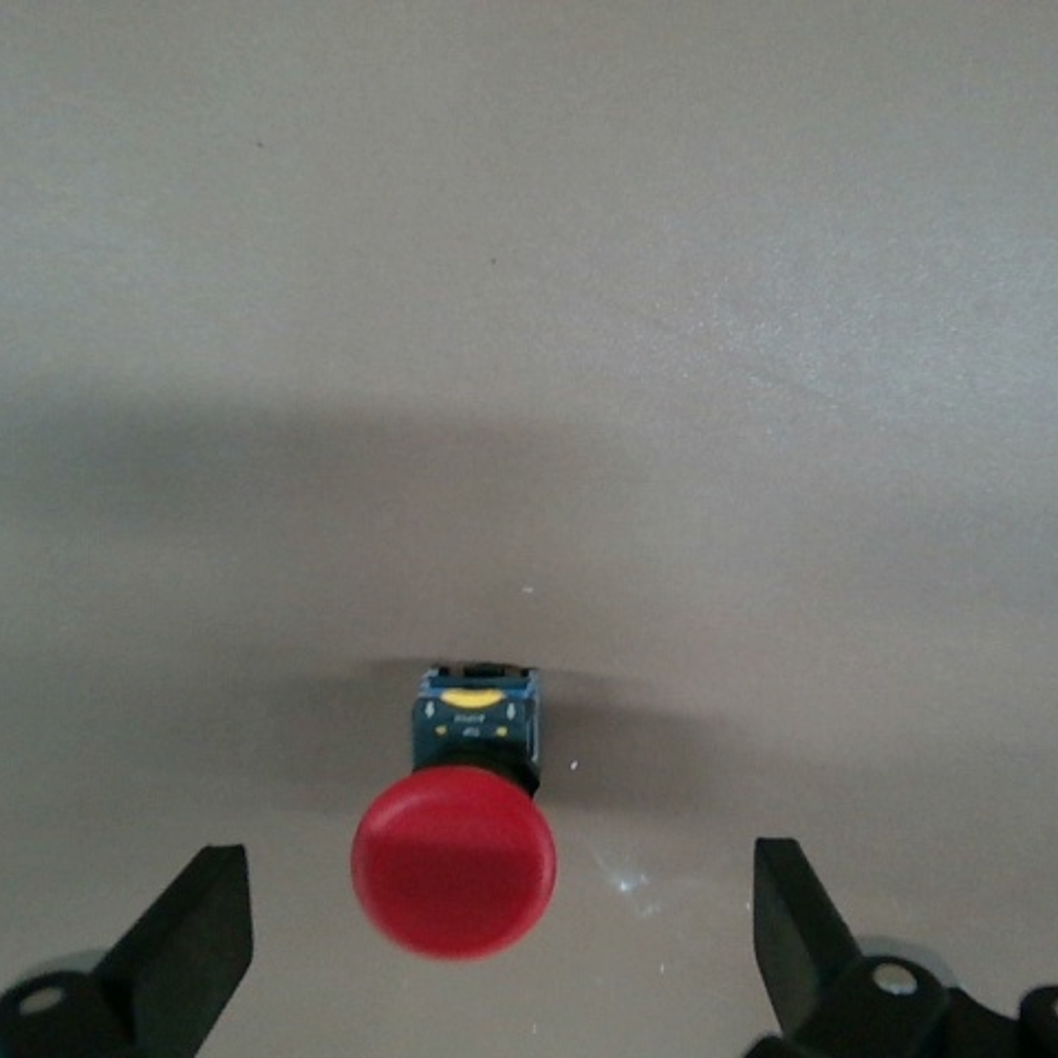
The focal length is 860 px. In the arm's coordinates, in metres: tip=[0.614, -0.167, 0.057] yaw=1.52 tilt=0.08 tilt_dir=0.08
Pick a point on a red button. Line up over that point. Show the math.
Red button: pixel (452, 847)
Going straight down, the gripper lands at: (506, 861)
Gap right in the picture ≈ -0.009 m
Gap up in the picture ≈ 0.006 m
Picture right, in the arm's axes = (cos(yaw), sin(yaw)) = (cos(1.52), sin(1.52)) = (0.051, 0.999)
Picture up, in the arm's axes = (-sin(yaw), cos(yaw)) = (-0.999, 0.051)
Move = gap right × picture right + gap up × picture up = -0.009 × (0.051, 0.999) + 0.006 × (-0.999, 0.051) = (-0.006, -0.009) m
New position = tip + move = (0.614, -0.167) + (-0.006, -0.009) = (0.608, -0.176) m
Distance to move = √((-0.006)² + (-0.009)²) = 0.011 m
Lined up before moving (within 0.02 m)? 0.011 < 0.02, so yes
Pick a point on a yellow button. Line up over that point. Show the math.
Yellow button: pixel (461, 695)
Going straight down, the gripper lands at: (506, 861)
Gap right in the picture ≈ -0.011 m
Gap up in the picture ≈ 0.020 m
Picture right, in the arm's axes = (cos(yaw), sin(yaw)) = (cos(1.52), sin(1.52)) = (0.051, 0.999)
Picture up, in the arm's axes = (-sin(yaw), cos(yaw)) = (-0.999, 0.051)
Move = gap right × picture right + gap up × picture up = -0.011 × (0.051, 0.999) + 0.020 × (-0.999, 0.051) = (-0.021, -0.010) m
New position = tip + move = (0.614, -0.167) + (-0.021, -0.010) = (0.593, -0.177) m
Distance to move = √((-0.021)² + (-0.010)²) = 0.023 m
Lined up before moving (within 0.02 m)? 0.023 ≥ 0.02, so no
